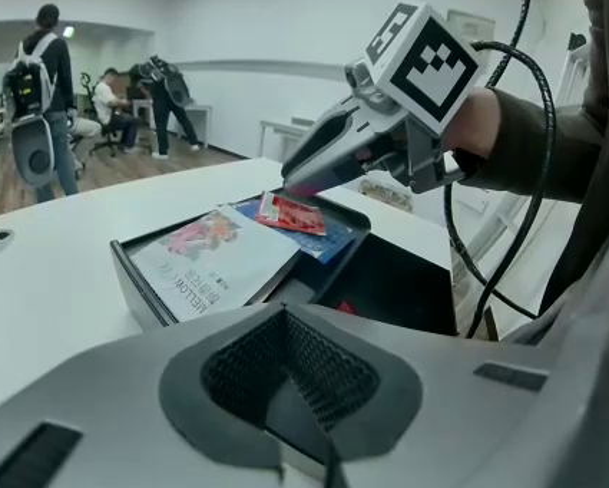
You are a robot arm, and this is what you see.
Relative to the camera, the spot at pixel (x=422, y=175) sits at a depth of 17 cm.
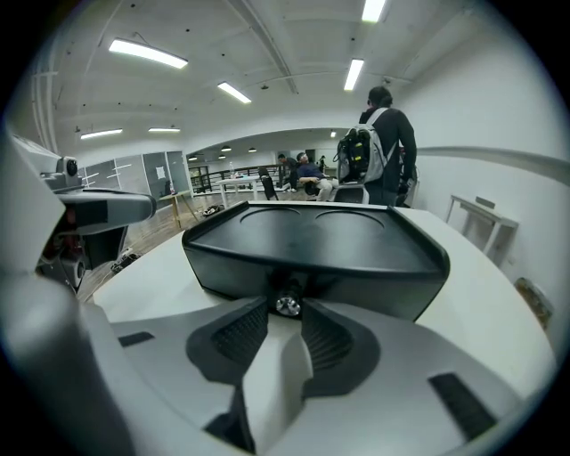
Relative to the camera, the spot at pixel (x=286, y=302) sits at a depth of 11 cm.
